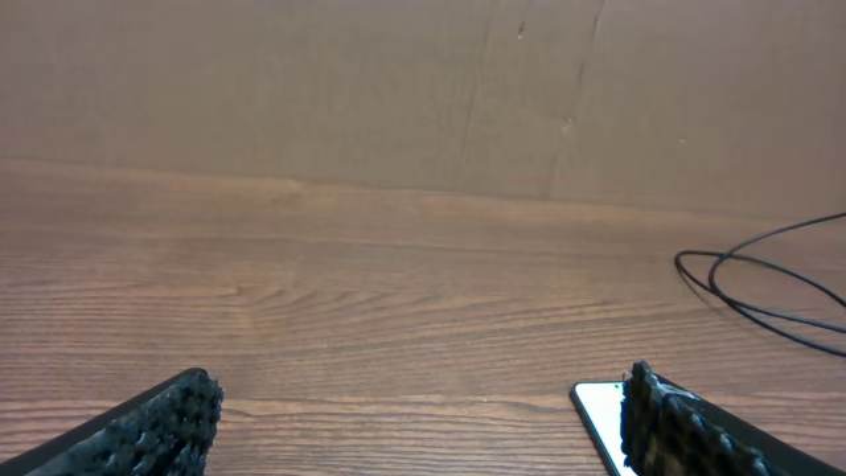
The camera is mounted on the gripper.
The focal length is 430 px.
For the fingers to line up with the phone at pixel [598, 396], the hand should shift 131 mm to the right.
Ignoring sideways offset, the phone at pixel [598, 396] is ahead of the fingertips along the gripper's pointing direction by 166 mm.
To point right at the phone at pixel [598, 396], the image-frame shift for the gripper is down.
